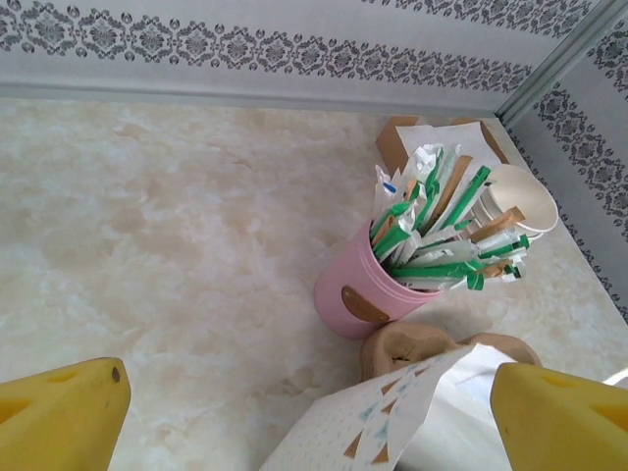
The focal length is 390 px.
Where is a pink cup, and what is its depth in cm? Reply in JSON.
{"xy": [358, 298], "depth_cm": 39.7}
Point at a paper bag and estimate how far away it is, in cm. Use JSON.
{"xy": [422, 416], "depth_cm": 17.8}
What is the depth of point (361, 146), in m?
0.657
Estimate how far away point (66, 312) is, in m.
0.393
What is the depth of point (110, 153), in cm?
50.1
